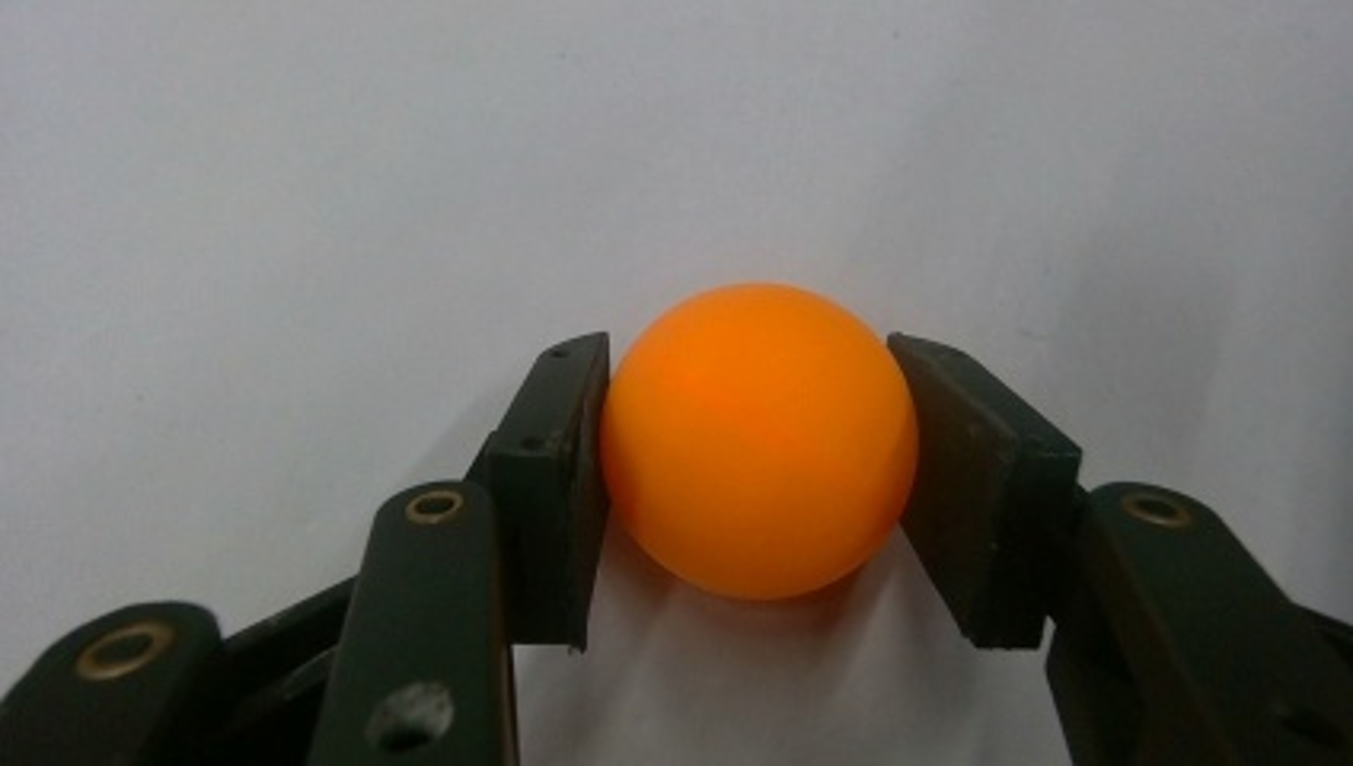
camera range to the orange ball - 2.6 inches.
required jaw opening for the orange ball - 1.3 inches.
